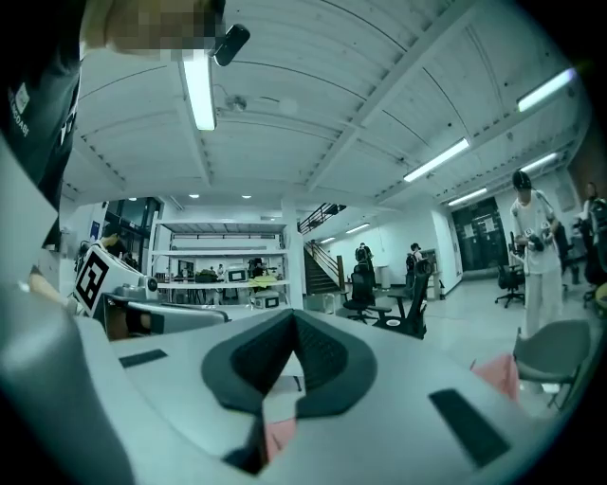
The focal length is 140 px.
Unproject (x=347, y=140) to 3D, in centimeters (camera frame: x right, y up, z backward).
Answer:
(62.8, 124.6, -149.3)

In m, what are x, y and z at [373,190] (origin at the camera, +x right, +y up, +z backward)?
(1.851, 1.230, -3.112)

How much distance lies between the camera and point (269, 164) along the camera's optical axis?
215.5 centimetres

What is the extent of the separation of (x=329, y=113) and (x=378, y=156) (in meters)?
1.214

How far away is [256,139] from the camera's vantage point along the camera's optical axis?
1649mm

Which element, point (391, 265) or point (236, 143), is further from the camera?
point (391, 265)

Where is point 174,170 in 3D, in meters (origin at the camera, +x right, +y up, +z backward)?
(-2.056, 1.214, -1.832)

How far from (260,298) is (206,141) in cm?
229.7

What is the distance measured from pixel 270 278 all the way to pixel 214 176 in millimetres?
2074

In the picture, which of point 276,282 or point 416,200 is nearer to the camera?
point 276,282

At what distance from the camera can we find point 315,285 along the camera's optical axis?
4.794 meters

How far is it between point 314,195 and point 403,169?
1.891 m

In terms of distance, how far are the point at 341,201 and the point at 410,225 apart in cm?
234.9

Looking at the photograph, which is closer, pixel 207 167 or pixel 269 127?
pixel 269 127

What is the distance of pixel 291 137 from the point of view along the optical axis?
1676mm

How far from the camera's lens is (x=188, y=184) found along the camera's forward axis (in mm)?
2143

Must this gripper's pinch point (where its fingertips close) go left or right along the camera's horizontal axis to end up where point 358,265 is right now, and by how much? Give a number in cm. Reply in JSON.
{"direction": "right", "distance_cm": 130.1}

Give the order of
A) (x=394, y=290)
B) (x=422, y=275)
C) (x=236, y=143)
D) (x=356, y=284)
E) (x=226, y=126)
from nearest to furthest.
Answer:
(x=422, y=275), (x=226, y=126), (x=236, y=143), (x=356, y=284), (x=394, y=290)

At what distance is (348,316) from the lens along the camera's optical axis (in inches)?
101.78

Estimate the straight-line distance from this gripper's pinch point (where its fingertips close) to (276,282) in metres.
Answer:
1.763

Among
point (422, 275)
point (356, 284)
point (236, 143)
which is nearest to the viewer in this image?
point (422, 275)

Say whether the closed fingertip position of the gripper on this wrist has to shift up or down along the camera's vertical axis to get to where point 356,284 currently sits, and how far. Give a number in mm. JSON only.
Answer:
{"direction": "down", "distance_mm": 836}

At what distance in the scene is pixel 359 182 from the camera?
2.767 metres

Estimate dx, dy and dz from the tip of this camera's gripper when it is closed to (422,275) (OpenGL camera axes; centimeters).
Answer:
(109.3, -23.8, -87.7)

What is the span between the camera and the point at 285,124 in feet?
4.792

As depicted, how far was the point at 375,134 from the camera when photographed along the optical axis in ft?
5.193

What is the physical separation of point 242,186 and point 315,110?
1.749 metres
